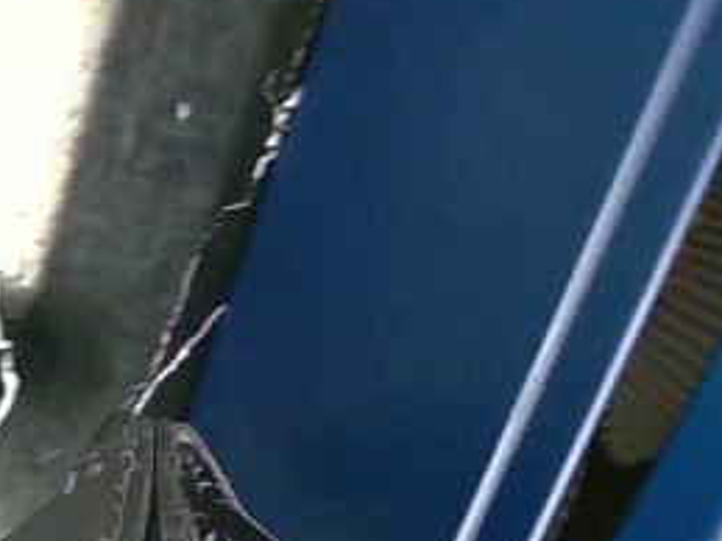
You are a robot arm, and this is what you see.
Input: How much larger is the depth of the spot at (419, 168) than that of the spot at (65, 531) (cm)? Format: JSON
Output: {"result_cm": 4.9}
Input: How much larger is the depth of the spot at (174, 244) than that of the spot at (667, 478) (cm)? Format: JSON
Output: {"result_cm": 2.3}
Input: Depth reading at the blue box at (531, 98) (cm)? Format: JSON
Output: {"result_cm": 13.5}
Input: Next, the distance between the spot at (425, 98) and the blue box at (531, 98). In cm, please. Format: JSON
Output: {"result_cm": 1.6}
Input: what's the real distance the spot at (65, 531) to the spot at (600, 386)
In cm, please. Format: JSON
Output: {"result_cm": 6.4}
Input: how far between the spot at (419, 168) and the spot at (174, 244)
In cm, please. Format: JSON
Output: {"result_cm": 3.7}
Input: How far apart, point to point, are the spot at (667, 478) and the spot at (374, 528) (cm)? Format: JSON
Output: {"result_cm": 3.7}
